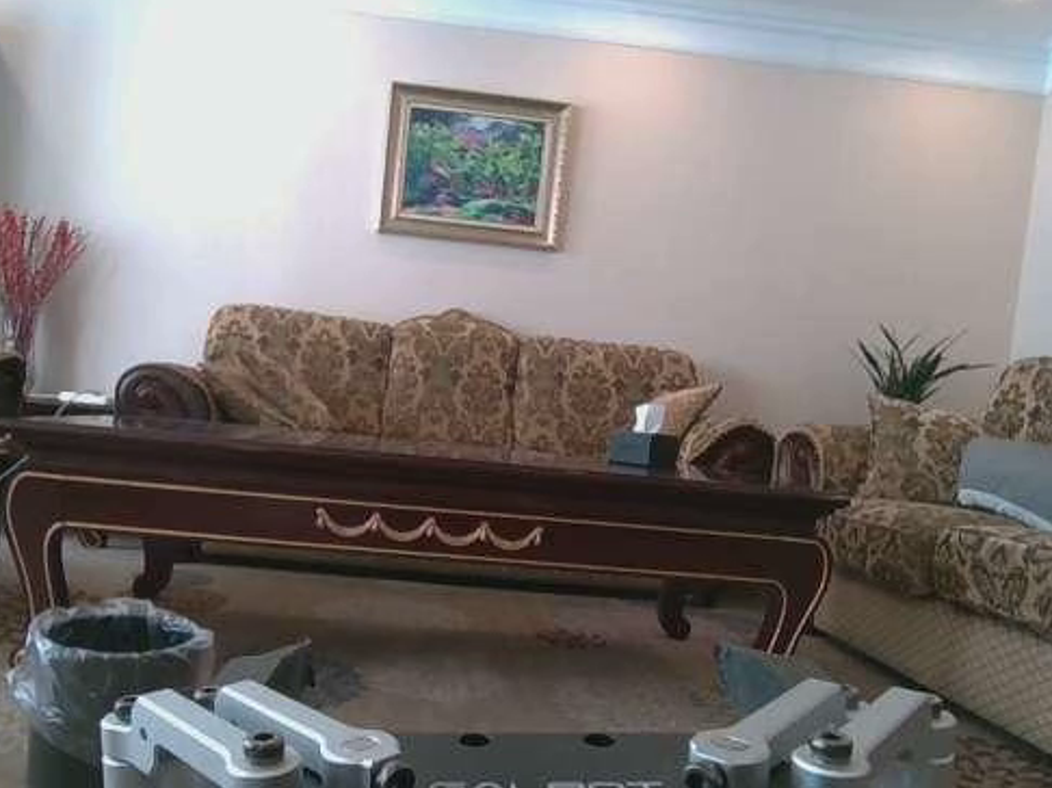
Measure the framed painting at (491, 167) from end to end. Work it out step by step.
Physical span ≈ 77.3 cm
Edges: (389, 156), (563, 176)
Span in pixels = √((563 − 389)² + (176 − 156)²) = 175 px
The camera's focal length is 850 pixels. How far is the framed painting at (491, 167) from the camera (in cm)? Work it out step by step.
Depth = focal length × physical span ÷ span in pixels = 850 × 77.3 ÷ 175 = 375.5 cm
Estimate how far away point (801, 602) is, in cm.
176.5
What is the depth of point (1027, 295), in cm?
388.3
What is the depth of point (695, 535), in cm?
173.7
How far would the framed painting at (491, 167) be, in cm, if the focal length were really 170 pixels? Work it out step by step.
Depth = focal length × physical span ÷ span in pixels = 170 × 77.3 ÷ 175 = 75.1 cm
